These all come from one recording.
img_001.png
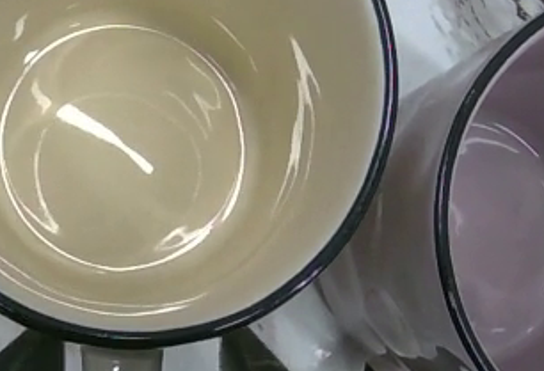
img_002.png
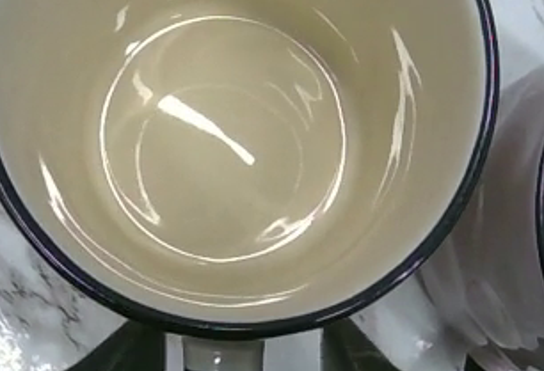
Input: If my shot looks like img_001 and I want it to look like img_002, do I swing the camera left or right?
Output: left
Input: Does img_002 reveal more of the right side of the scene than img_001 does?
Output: no
